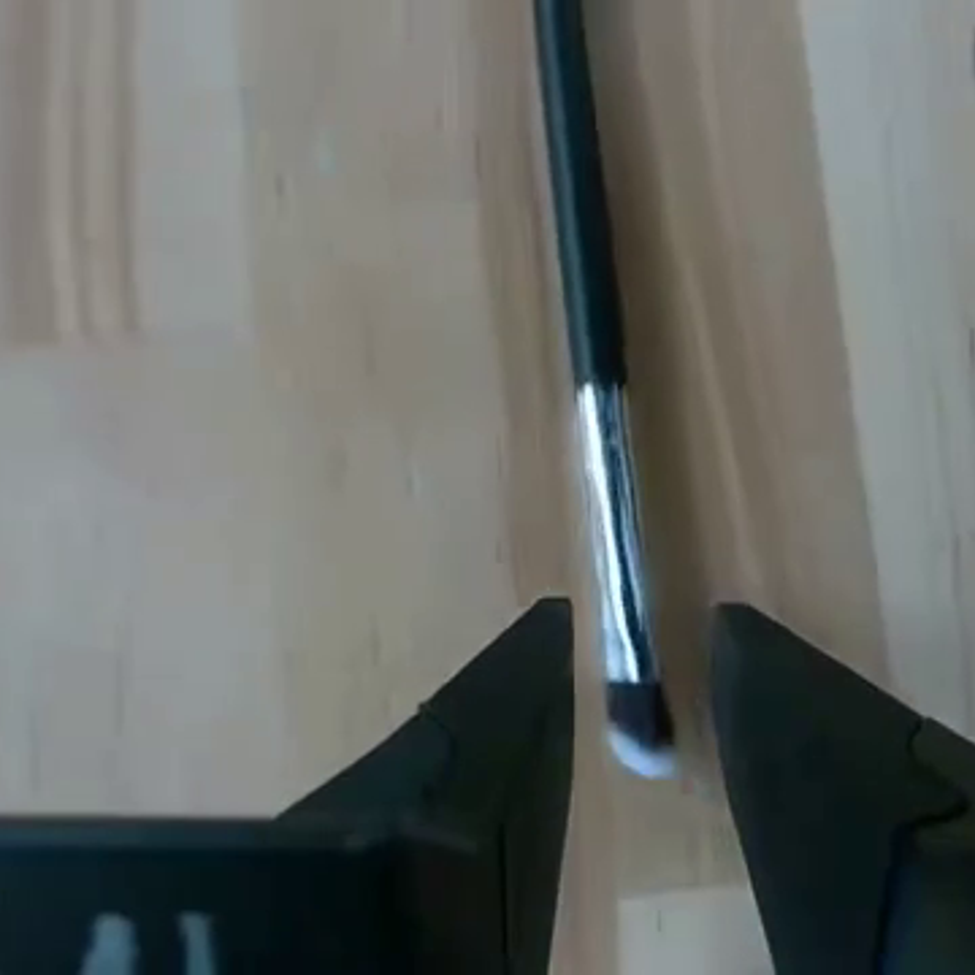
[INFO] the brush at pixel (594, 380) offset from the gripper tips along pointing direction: 2.9 cm
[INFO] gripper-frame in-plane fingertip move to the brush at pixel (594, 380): 0.8 cm left / 2.8 cm up
